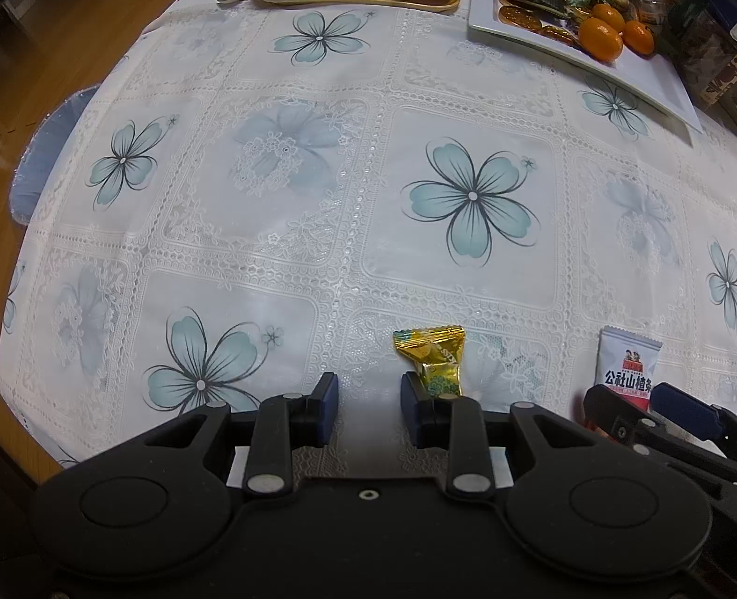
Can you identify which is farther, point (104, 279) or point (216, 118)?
point (216, 118)

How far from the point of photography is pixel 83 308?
0.585 feet

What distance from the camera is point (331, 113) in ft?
0.659

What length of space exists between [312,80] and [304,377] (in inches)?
7.72

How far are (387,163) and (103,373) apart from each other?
0.219 meters

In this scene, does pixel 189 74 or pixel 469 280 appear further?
pixel 189 74

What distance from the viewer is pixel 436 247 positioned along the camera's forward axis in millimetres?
181

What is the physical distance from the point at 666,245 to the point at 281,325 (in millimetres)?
265

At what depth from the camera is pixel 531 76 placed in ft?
0.684

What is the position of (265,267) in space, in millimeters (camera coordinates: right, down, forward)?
(-55, -17, 181)

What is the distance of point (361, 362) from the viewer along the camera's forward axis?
0.170m

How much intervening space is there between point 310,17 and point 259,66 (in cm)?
7.4

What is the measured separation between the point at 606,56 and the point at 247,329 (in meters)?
0.340

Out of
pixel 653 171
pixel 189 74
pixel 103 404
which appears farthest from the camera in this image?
pixel 189 74

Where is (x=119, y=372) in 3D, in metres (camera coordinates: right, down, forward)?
(-0.152, 0.044, 0.170)

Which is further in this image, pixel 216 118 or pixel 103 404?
pixel 216 118

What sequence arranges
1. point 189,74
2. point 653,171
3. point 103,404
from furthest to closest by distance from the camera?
point 189,74
point 653,171
point 103,404

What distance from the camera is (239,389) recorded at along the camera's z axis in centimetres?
16.8

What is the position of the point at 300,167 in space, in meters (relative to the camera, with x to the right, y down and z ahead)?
(-0.040, -0.078, 0.193)

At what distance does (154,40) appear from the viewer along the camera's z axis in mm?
234

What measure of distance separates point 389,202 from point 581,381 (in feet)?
0.484

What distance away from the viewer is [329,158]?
0.194 metres

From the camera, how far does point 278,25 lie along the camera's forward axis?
8.82 inches
